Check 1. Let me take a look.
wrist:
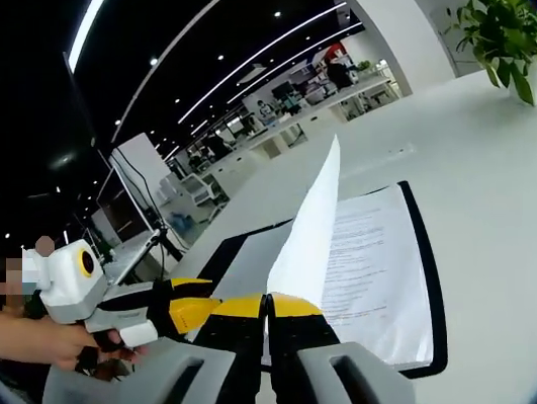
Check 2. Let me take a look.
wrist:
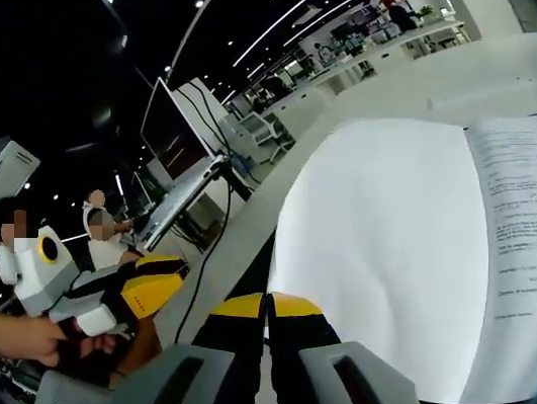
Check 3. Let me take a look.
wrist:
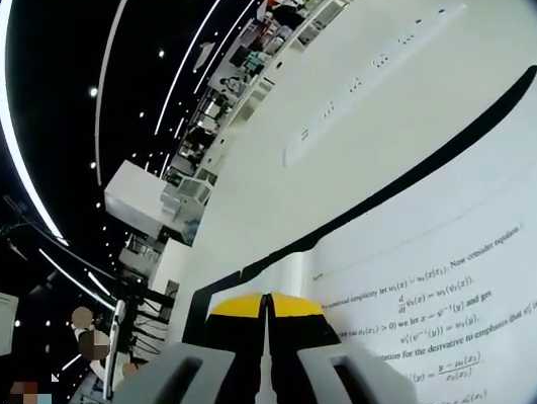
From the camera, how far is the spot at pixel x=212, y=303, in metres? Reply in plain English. The spot at pixel x=212, y=303 sits about 0.25 metres away.
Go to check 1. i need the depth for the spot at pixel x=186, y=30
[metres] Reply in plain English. Roughly 2.02 metres from the viewpoint.
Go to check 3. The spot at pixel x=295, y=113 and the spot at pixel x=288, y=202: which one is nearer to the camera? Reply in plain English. The spot at pixel x=288, y=202 is the nearer one.
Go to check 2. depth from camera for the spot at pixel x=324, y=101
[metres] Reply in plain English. Somewhere near 2.33 metres.
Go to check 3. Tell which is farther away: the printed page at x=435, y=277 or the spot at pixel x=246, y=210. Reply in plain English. It's the spot at pixel x=246, y=210.
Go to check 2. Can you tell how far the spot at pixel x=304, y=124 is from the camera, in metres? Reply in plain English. It's roughly 2.55 metres from the lens.
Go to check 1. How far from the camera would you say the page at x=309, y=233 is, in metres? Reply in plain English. I'd estimate 0.15 metres.
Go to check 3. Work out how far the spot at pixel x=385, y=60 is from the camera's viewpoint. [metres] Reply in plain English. Looks like 0.16 metres.
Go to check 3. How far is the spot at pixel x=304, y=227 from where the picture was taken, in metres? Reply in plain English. 0.16 metres, roughly.
